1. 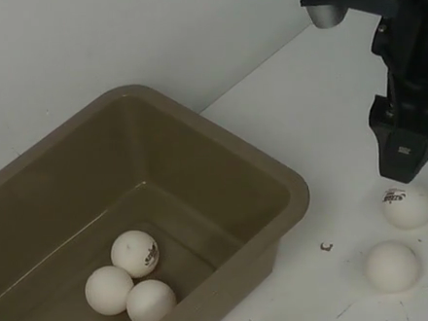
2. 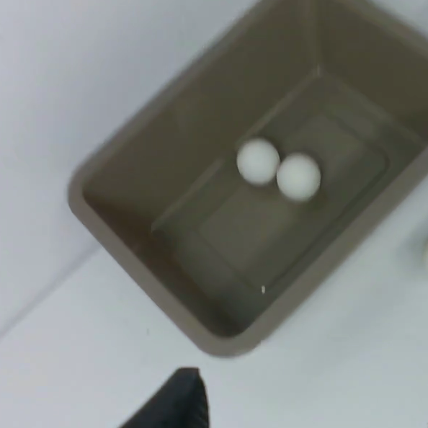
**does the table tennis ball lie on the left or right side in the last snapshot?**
Right.

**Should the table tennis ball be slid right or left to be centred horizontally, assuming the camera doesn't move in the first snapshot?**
Left.

